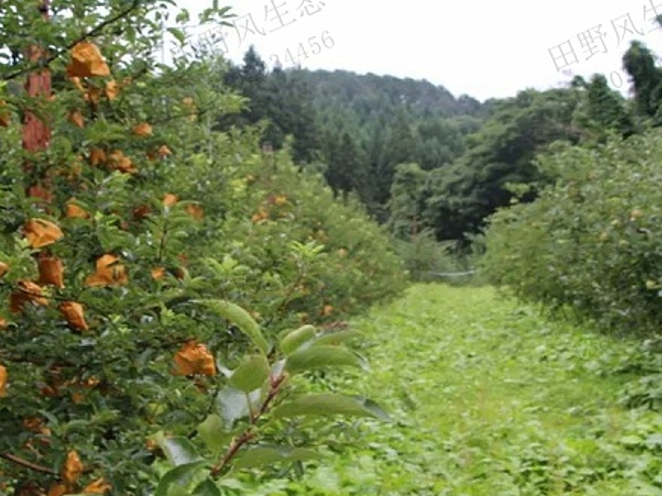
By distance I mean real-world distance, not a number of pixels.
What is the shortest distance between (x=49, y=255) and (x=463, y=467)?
3.37 metres

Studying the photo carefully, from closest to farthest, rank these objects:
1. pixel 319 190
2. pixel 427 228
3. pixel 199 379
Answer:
pixel 199 379 < pixel 319 190 < pixel 427 228

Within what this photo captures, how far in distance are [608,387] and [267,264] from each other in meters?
3.52

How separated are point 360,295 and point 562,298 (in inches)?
142

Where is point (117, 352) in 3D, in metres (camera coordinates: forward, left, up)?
(1.89, 0.47, -0.23)

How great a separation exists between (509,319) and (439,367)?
4162mm

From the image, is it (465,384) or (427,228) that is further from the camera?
(427,228)

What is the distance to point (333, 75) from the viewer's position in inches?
2698

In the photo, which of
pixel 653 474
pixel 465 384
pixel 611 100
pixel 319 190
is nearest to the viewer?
pixel 653 474

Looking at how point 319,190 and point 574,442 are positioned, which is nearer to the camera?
point 574,442

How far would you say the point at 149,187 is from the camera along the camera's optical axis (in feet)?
8.85

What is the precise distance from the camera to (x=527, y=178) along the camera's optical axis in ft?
112

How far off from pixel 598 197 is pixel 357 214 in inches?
303

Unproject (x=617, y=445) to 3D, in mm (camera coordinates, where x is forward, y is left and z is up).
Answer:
(4688, -1554, -1073)

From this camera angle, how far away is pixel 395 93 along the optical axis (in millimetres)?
74257

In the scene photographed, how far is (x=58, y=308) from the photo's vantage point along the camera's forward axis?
6.28 ft

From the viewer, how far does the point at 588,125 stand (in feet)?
66.0

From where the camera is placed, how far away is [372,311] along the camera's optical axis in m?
13.5

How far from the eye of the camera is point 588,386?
260 inches

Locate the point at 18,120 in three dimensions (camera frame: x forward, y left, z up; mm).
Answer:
(2312, 844, 345)

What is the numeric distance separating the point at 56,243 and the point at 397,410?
458 cm

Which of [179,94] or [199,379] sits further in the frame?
[179,94]

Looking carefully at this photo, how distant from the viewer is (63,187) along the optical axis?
2224 millimetres
